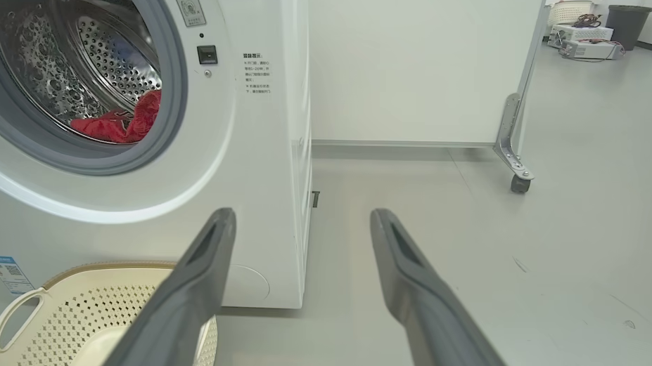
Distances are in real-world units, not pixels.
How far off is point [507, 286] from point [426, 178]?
about 445 mm
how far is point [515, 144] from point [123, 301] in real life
about 1137 mm
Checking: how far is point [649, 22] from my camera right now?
about 2584 mm
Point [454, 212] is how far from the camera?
about 910 mm
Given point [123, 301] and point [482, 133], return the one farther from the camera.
point [482, 133]
